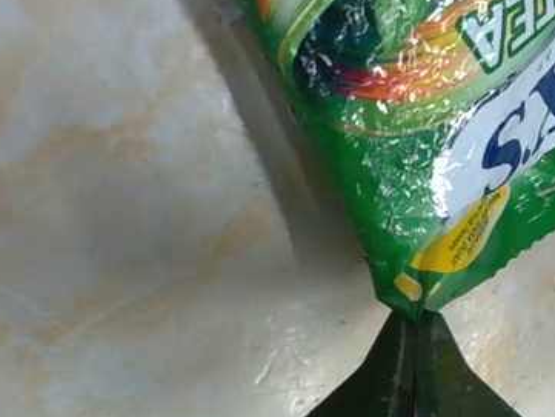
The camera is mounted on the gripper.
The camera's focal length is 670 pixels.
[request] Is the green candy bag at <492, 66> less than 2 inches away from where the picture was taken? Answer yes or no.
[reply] no
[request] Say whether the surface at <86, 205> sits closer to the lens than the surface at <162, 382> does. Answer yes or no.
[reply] yes
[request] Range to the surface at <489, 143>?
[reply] About 4.7 inches.
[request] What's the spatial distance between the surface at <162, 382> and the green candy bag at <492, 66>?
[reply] About 3.5 inches.
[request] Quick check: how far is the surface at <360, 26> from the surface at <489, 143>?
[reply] About 1.4 inches, straight-line.
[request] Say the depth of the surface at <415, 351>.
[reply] About 4.3 inches.
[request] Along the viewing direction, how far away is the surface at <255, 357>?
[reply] Approximately 5.9 inches.
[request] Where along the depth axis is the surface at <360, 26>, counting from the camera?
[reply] Its depth is about 4.0 inches.
